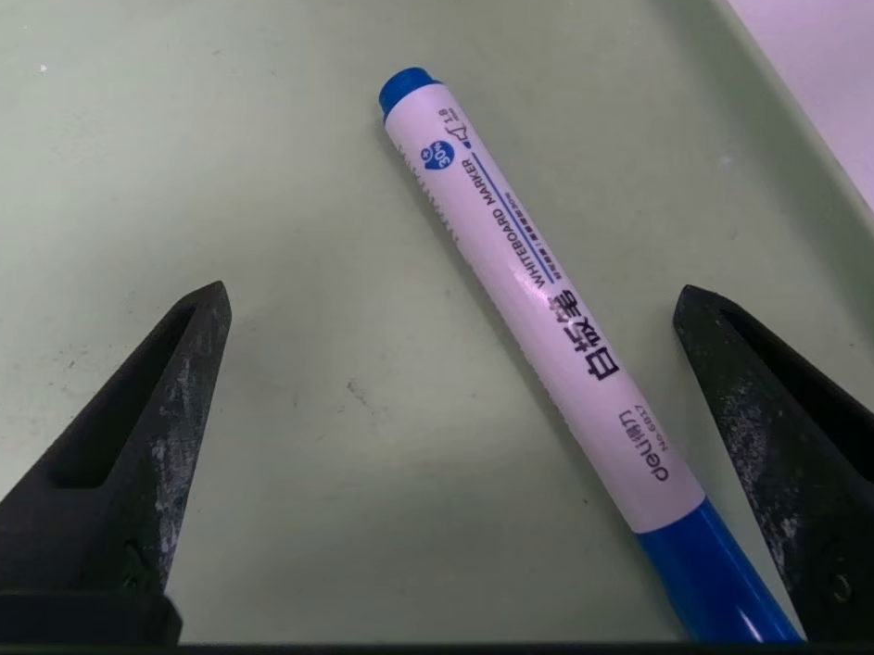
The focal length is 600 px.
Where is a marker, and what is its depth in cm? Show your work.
Location: (534, 302)
Endpoints: (546, 390), (611, 349)
Size in pixels = √((611 − 546)² + (390 − 349)²) = 77 px
Actual size ≈ 1.5 cm
Depth = focal length × actual size / size in pixels = 600 × 1.5 / 77 = 11.7 cm
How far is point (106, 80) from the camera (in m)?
0.157
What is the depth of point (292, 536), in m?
0.132
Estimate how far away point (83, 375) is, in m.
0.144
